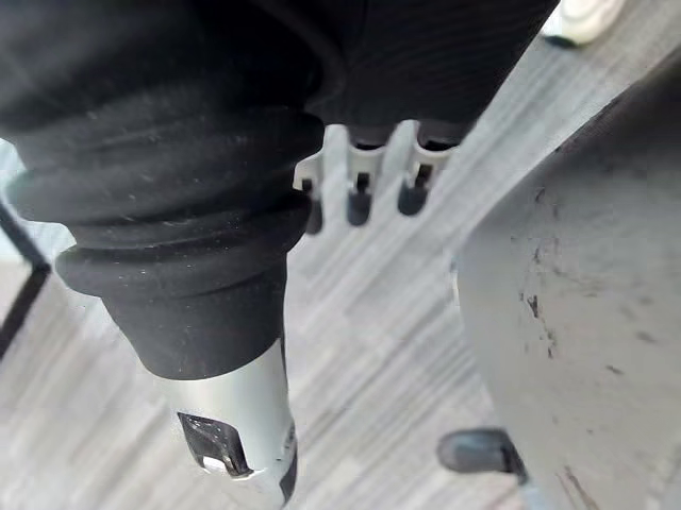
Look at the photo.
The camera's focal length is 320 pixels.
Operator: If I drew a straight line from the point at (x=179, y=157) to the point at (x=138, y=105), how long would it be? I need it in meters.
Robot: approximately 0.008 m
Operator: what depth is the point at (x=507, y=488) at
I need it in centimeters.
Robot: approximately 47.2 cm
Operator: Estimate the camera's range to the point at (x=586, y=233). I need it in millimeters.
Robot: approximately 87 mm
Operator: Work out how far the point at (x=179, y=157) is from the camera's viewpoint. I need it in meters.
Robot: approximately 0.048 m
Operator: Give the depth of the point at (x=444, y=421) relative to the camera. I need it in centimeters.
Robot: approximately 49.9 cm
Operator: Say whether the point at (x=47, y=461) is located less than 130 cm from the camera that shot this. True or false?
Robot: true
